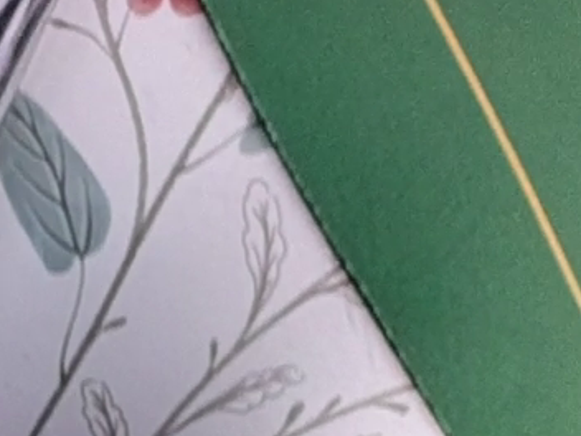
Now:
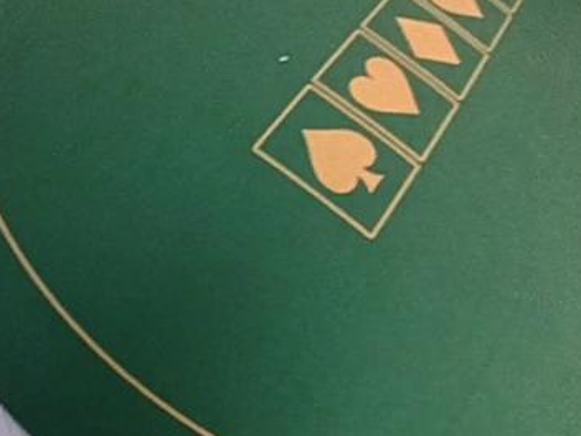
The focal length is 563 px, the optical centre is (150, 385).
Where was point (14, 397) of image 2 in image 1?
[394, 295]
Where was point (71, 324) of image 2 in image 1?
[515, 175]
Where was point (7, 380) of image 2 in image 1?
[388, 258]
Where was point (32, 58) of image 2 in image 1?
out of view
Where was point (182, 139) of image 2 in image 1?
out of view
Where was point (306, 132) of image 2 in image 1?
out of view
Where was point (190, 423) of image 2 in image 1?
out of view
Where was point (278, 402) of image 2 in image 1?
out of view
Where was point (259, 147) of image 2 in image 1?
out of view
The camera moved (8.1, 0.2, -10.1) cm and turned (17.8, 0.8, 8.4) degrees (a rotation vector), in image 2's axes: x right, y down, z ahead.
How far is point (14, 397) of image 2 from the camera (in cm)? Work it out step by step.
Match in image 1: (394, 295)
Lens distortion: too large to triangulate
Depth ≈ 18.2 cm
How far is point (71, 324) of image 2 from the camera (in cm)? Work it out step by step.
Match in image 1: (515, 175)
Lens distortion: too large to triangulate
Depth ≈ 18.5 cm
